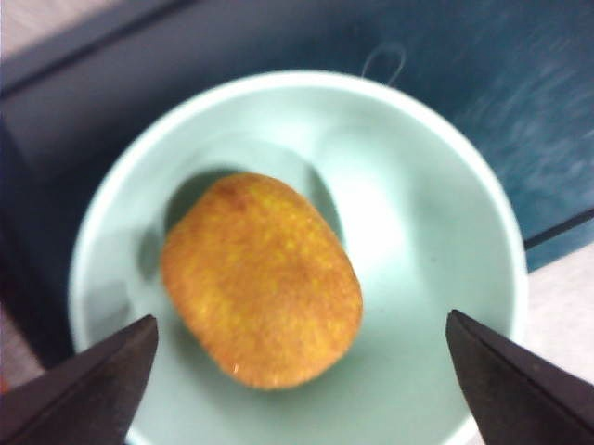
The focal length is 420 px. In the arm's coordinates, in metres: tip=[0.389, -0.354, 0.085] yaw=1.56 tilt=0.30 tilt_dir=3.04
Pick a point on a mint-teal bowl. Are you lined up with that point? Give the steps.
Mint-teal bowl: pixel (436, 231)
Where the gripper would land: (306, 319)
Error right in the picture ≈ 0.051 m
Error up in the picture ≈ 0.024 m
Picture right, in the arm's axes = (cos(yaw), sin(yaw)) = (cos(1.56), sin(1.56)) = (0.011, 1.000)
Picture up, in the arm's axes = (-sin(yaw), cos(yaw)) = (-1.000, 0.011)
Move = error right * picture right + error up * picture up = 0.051 * (0.011, 1.000) + 0.024 * (-1.000, 0.011) = (-0.023, 0.051) m
New position = tip + move = (0.389, -0.354) + (-0.023, 0.051) = (0.366, -0.303) m
Length of the move = sqrt((-0.023)^2 + 0.051^2) = 0.056 m
Lined up (within 0.02 m)? 0.056 >= 0.02, so no
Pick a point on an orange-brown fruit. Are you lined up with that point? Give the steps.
Orange-brown fruit: pixel (261, 278)
Where the gripper would land: (306, 319)
Error right in the picture ≈ -0.013 m
Error up in the picture ≈ 0.013 m
Picture right, in the arm's axes = (cos(yaw), sin(yaw)) = (cos(1.56), sin(1.56)) = (0.011, 1.000)
Picture up, in the arm's axes = (-sin(yaw), cos(yaw)) = (-1.000, 0.011)
Move = error right * picture right + error up * picture up = -0.013 * (0.011, 1.000) + 0.013 * (-1.000, 0.011) = (-0.013, -0.013) m
New position = tip + move = (0.389, -0.354) + (-0.013, -0.013) = (0.376, -0.367) m
Length of the move = sqrt((-0.013)^2 + (-0.013)^2) = 0.018 m
Lined up (within 0.02 m)? 0.018 < 0.02, so yes
